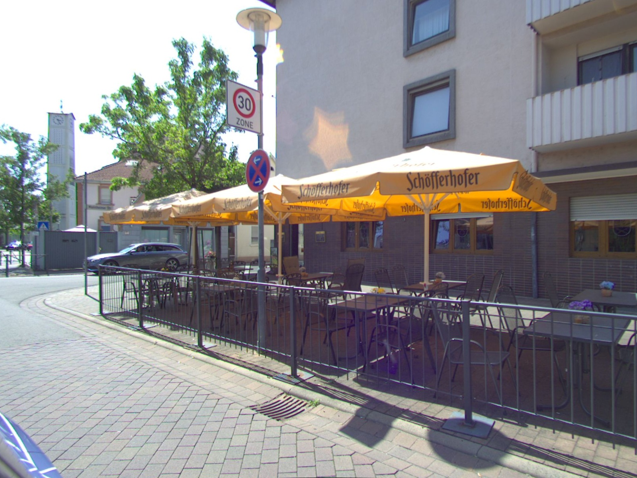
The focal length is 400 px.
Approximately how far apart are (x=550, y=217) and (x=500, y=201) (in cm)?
372

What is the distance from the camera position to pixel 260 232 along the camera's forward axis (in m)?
29.9

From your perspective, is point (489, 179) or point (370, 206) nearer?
point (489, 179)

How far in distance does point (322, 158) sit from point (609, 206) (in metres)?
9.31

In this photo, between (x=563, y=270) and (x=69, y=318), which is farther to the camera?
(x=563, y=270)

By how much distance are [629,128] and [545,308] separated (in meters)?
3.80

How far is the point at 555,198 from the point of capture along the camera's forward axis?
19.8 ft

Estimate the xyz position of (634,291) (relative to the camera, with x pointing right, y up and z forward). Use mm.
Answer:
(6566, -1053, 8047)

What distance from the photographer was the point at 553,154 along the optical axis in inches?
363

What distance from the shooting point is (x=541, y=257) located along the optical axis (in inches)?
370

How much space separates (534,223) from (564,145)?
1821mm

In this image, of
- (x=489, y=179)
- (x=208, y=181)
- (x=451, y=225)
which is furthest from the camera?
(x=208, y=181)

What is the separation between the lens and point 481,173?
12.6 ft

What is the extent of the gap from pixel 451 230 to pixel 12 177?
25.3m

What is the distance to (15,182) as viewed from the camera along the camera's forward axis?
23235mm

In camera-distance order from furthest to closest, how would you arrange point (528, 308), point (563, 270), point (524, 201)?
1. point (563, 270)
2. point (528, 308)
3. point (524, 201)

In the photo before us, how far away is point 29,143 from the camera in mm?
24942

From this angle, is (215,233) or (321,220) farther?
(215,233)

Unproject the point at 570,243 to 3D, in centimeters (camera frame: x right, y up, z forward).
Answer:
(579, -10, 894)

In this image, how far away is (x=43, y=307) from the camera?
390 inches

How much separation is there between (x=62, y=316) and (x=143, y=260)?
11.6 metres

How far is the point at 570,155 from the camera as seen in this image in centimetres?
896

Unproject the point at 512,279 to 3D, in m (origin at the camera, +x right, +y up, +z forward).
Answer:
(4.92, -1.01, 9.92)
